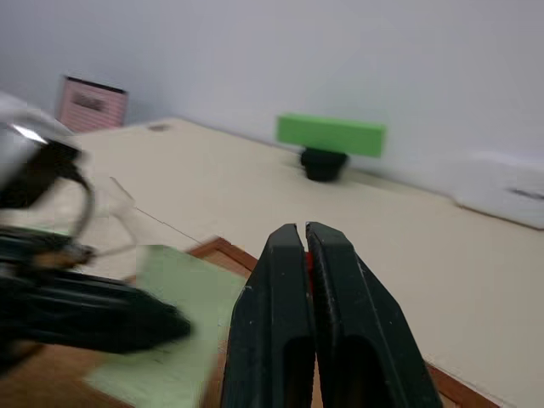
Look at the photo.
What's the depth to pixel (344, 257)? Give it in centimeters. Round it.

It's about 7 centimeters away.

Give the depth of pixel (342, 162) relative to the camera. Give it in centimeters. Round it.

Estimated at 57 centimeters.

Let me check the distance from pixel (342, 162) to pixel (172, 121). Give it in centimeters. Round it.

Approximately 52 centimeters.

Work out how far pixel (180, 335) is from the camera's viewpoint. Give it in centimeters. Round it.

It's 17 centimeters away.

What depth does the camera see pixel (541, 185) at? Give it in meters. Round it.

That's 0.51 meters.

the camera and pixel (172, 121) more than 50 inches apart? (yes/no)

no

